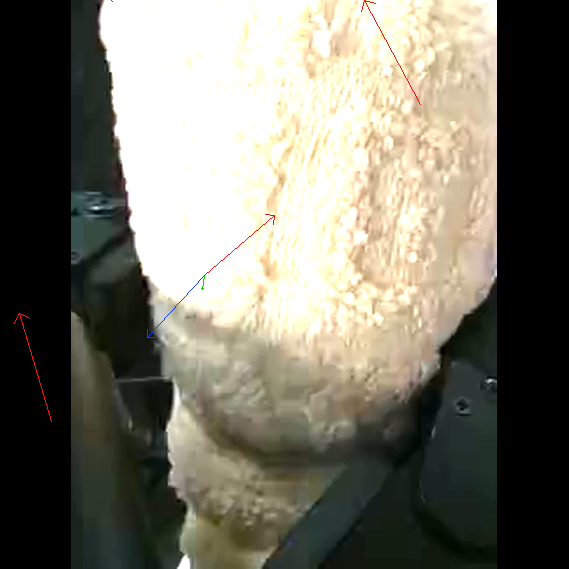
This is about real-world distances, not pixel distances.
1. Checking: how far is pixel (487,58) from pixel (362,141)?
2.2 centimeters
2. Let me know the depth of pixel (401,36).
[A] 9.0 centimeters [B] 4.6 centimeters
[A]
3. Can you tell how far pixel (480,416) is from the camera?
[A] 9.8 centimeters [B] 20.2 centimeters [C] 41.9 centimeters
[A]
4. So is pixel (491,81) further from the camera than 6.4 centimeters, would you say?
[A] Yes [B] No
[A]
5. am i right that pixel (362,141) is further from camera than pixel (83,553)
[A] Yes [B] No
[A]
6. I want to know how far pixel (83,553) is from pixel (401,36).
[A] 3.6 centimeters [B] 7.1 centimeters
[B]
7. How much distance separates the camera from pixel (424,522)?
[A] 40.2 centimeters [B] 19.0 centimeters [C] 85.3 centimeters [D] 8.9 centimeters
[D]
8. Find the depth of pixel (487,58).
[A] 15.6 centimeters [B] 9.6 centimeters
[B]
